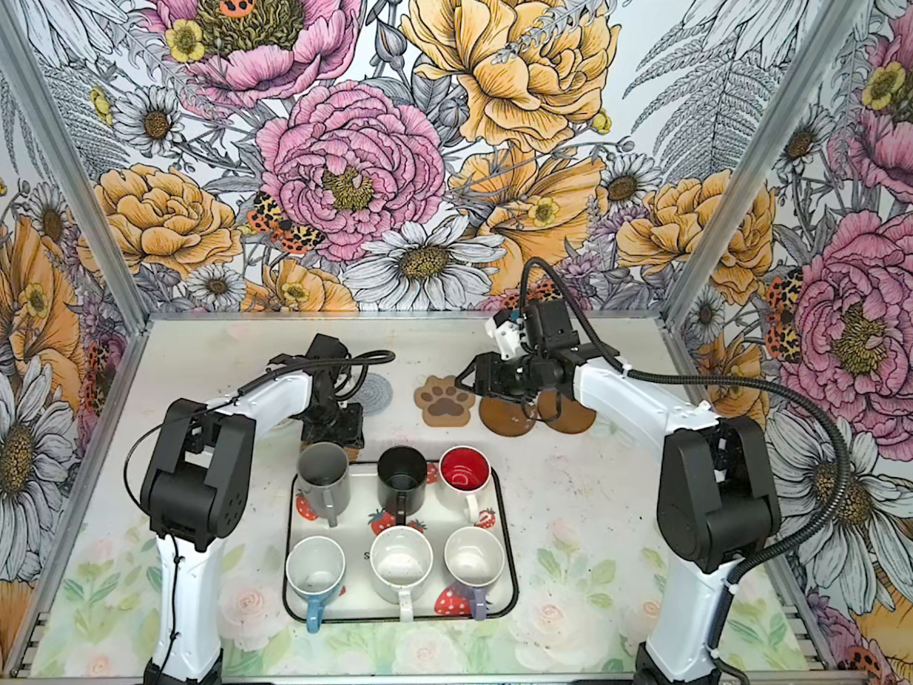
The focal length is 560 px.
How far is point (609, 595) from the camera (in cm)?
86.2
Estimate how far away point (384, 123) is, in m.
0.966
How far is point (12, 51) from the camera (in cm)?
83.7
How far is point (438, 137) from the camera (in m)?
0.984
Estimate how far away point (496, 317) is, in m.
0.926
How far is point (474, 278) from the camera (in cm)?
121.9
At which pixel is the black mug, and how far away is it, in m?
(401, 470), 0.936 m
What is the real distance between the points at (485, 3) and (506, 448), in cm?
71.9
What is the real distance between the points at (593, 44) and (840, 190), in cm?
43.0
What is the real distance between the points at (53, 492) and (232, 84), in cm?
74.9
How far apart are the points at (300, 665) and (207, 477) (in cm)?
38.7
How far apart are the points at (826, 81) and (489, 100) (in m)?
0.507
